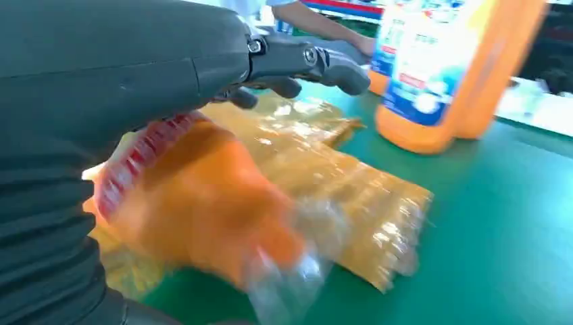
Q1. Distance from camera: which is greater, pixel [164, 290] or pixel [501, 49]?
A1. pixel [501, 49]

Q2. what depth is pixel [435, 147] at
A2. 29.1 cm

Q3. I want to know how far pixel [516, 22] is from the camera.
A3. 27.1 cm

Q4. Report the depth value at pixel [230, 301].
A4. 14.0 cm

